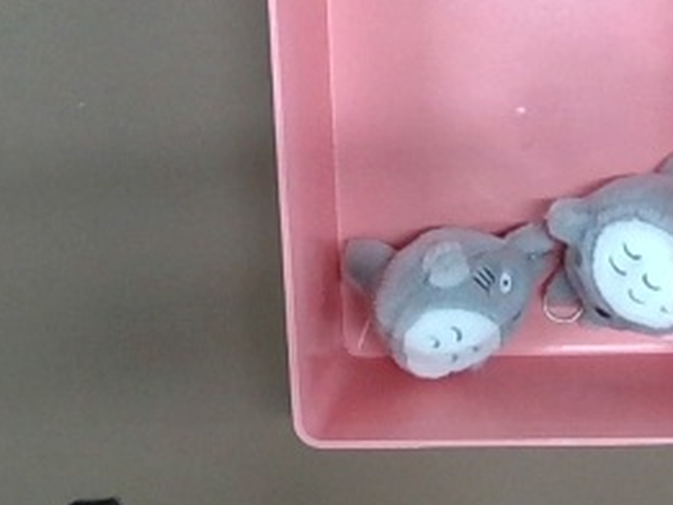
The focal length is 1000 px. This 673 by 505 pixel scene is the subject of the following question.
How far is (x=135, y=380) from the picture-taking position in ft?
2.16

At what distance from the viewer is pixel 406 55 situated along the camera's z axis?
575 millimetres

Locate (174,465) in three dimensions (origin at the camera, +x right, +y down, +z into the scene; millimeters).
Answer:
(-100, 133, 671)

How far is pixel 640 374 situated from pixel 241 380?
0.25 m

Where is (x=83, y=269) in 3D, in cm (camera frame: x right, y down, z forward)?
(-15.2, 0.9, 64.5)

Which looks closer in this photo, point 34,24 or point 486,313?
point 486,313

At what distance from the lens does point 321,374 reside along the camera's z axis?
0.58m

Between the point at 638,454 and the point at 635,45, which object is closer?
the point at 635,45

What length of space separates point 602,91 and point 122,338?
0.33m

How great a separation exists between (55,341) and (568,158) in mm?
338

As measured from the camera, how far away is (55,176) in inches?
24.86

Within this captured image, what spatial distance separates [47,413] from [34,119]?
0.19 meters

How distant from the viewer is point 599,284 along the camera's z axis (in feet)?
1.74

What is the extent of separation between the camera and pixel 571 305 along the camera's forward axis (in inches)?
23.38

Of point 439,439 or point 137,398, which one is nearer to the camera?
point 439,439

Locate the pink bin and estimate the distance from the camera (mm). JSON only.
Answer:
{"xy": [506, 45], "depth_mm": 563}

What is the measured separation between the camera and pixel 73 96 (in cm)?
61.6

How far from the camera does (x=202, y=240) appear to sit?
627mm
